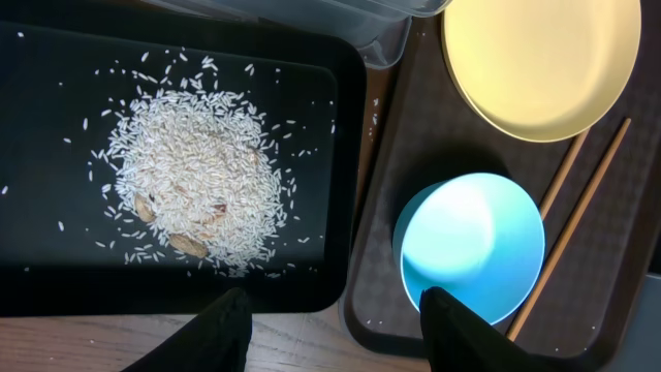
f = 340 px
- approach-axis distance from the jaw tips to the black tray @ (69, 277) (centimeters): 11.1
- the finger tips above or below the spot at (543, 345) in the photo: above
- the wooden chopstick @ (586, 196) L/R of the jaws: right
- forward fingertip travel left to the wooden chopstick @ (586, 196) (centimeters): 21.1
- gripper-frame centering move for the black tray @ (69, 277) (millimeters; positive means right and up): -185, -88
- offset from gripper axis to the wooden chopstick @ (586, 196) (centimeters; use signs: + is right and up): 24.2, -7.6
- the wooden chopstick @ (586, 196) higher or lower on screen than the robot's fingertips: higher
